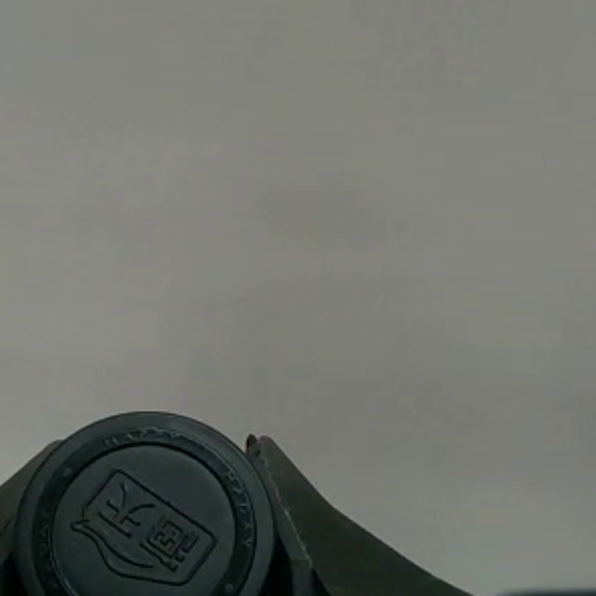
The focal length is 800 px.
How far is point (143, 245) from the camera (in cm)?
41.2
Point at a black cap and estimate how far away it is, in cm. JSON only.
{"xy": [145, 516], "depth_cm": 9.4}
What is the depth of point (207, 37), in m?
0.34
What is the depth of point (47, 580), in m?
0.09
